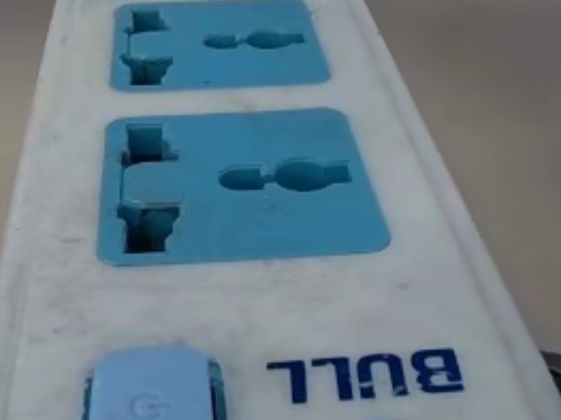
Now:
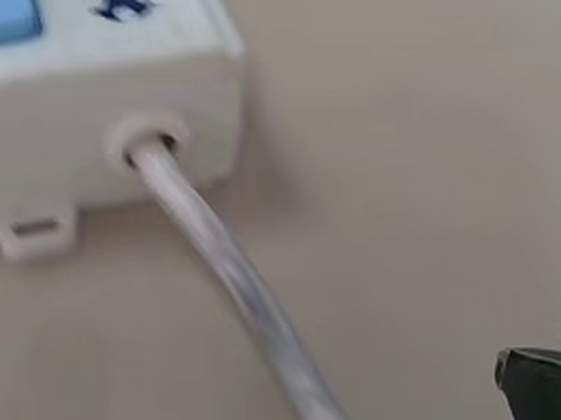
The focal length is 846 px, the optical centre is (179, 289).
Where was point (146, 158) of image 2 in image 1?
out of view
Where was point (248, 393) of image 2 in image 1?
out of view
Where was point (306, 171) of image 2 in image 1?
out of view
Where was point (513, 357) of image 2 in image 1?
on the gripper
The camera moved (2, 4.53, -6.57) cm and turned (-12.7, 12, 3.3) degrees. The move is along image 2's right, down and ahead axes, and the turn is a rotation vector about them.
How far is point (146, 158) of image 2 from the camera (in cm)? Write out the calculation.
Match in image 1: out of view, so can't triangulate
Depth by eye ≈ 15.0 cm
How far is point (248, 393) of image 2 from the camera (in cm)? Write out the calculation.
Match in image 1: out of view, so can't triangulate
Depth by eye ≈ 13.7 cm
